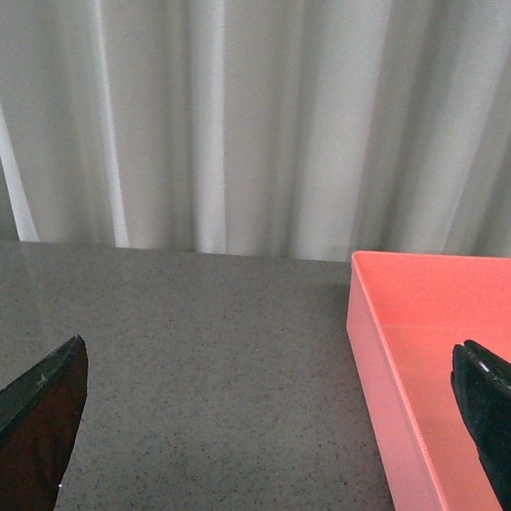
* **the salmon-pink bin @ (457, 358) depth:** 9.8 centimetres.
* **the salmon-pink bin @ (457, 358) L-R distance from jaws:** 4.4 centimetres right.
